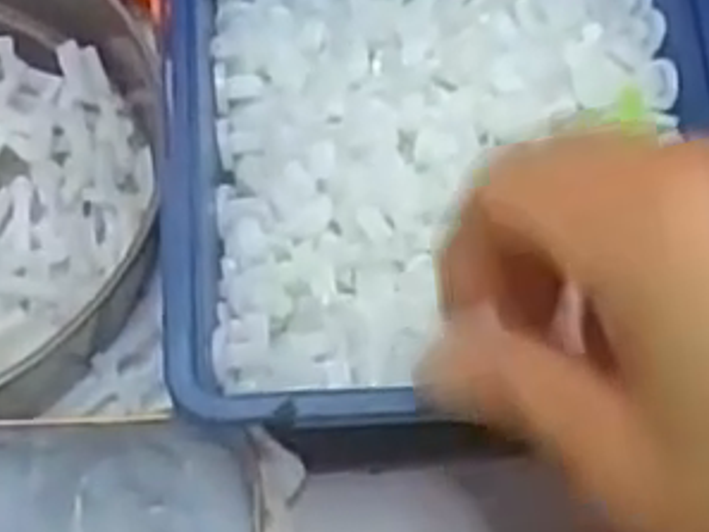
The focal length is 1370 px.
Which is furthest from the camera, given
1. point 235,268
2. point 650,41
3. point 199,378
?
point 650,41

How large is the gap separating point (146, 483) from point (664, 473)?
14.6 centimetres

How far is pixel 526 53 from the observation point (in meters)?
0.36

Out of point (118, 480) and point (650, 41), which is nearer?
point (118, 480)

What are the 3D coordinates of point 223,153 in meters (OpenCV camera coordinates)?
(-0.034, -0.029, 0.359)

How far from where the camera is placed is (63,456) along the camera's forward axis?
1.080ft

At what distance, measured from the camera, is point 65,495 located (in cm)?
33.4

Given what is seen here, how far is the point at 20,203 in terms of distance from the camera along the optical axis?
37.0 cm

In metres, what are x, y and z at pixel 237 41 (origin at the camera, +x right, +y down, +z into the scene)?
(-0.032, -0.061, 0.373)

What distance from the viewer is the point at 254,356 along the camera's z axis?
12.94 inches

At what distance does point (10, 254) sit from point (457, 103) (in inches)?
4.93

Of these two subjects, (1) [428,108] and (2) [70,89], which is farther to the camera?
(2) [70,89]

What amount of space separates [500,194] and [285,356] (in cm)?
9.0

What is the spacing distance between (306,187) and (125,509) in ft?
0.30

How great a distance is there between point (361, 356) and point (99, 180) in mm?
102

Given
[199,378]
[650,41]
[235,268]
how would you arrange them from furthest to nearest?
1. [650,41]
2. [235,268]
3. [199,378]

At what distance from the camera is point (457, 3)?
1.222 ft

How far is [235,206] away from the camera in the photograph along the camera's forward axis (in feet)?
1.13

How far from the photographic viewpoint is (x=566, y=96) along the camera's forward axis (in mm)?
360

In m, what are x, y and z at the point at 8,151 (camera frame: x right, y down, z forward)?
(-0.098, -0.033, 0.387)

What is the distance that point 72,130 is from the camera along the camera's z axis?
394 mm

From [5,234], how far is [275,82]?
0.08 m
